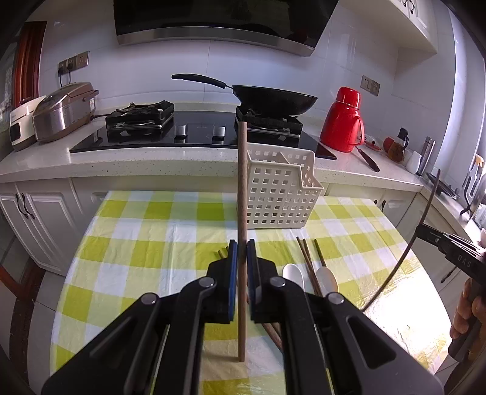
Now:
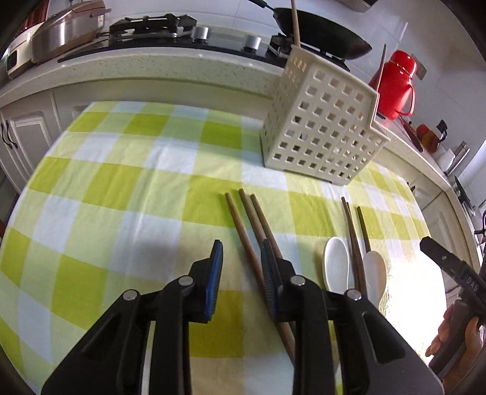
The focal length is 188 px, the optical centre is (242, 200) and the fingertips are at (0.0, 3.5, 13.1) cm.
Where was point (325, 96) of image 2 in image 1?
[264, 180]
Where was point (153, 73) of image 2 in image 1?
[155, 173]
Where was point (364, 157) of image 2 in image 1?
[308, 205]
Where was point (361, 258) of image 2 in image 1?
[314, 273]
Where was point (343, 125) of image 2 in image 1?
[283, 192]
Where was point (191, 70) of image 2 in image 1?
[181, 169]
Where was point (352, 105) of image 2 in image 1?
[285, 179]
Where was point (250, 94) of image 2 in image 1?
[224, 177]
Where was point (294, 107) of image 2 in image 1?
[248, 192]
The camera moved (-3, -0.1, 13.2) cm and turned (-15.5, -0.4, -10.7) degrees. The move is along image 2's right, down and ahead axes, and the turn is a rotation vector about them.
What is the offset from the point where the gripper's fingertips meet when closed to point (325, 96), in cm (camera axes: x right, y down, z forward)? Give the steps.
Same point in image 1: (264, 180)
Lens distortion: too large to triangulate
Estimated depth ≈ 15.0 cm
Right of the camera ≈ 8.1 cm
Down from the camera ≈ -10.1 cm
From the fingertips = (right, down, depth) − fingertips = (8.1, -10.1, 15.0) − (0.0, 3.5, 13.1) = (8.1, -13.6, 1.9) cm
Between the fingers? no
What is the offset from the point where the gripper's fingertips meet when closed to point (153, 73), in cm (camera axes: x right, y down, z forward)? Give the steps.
Same point in image 1: (155, 173)
Lens distortion: too large to triangulate
Estimated depth ≈ 20.8 cm
Right of the camera ≈ -13.1 cm
Down from the camera ≈ -18.7 cm
From the fingertips = (right, down, depth) − fingertips = (-13.1, -18.7, 20.8) − (0.0, 3.5, 13.1) = (-13.1, -22.2, 7.7) cm
Between the fingers? no
